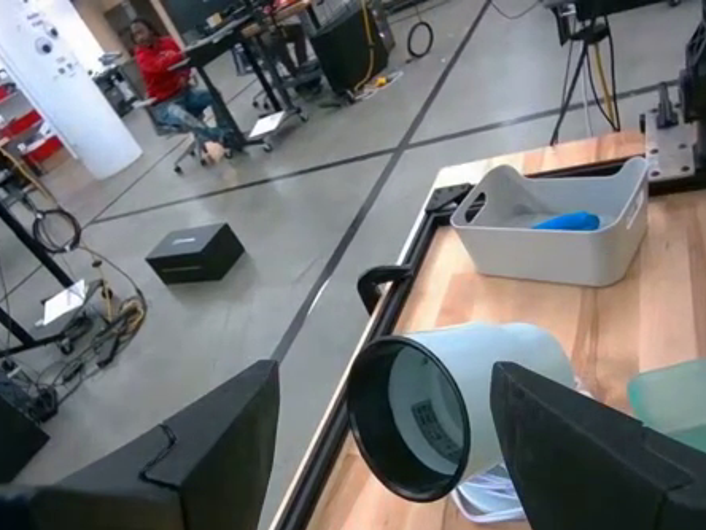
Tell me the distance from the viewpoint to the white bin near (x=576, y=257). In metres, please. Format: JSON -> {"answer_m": 0.536}
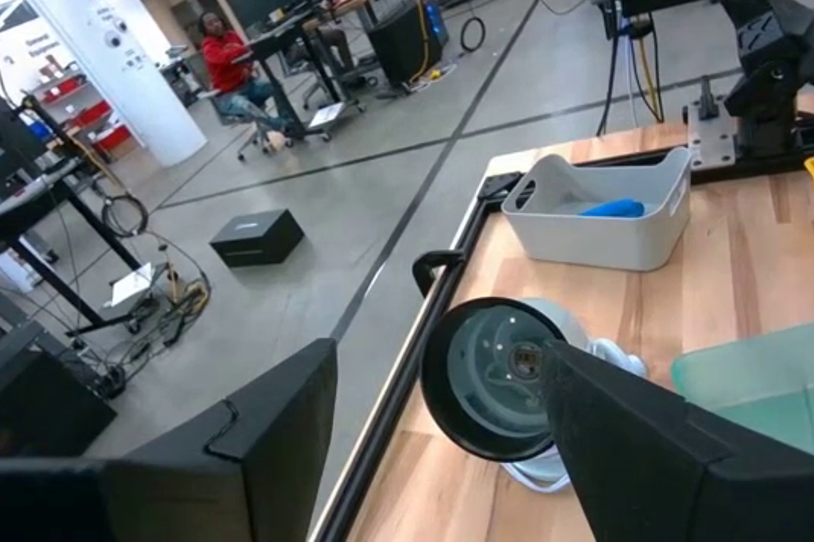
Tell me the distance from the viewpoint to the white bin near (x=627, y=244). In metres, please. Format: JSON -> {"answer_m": 0.533}
